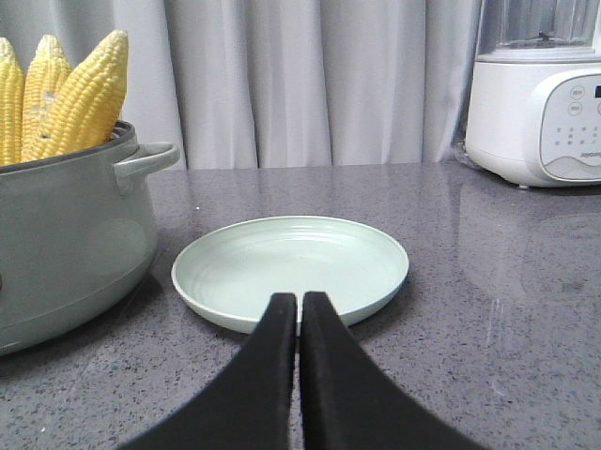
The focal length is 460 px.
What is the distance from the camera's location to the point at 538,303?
372 mm

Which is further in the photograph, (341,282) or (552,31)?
(552,31)

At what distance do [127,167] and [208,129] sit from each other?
473 mm

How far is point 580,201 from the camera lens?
0.589 metres

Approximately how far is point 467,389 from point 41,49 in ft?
1.489

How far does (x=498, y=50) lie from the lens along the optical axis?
2.227 ft

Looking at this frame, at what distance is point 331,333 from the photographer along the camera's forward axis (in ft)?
0.309

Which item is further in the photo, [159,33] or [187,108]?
[187,108]

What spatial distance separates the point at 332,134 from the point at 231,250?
0.409 m

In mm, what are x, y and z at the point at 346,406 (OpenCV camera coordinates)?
(7, 29, 69)

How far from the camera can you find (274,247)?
0.461m

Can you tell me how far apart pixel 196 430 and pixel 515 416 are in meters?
0.257

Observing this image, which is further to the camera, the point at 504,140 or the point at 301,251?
the point at 504,140

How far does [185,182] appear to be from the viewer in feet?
2.435

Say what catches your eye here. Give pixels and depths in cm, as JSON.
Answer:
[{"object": "grey curtain", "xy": [329, 84], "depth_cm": 76.7}, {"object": "white appliance", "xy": [540, 104], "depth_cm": 56.9}, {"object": "green plate", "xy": [283, 258], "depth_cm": 44.3}]

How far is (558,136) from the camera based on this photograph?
22.65 inches

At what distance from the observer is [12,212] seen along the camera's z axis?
0.284 meters

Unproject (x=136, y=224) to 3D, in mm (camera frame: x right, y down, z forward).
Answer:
(-131, 11, 369)
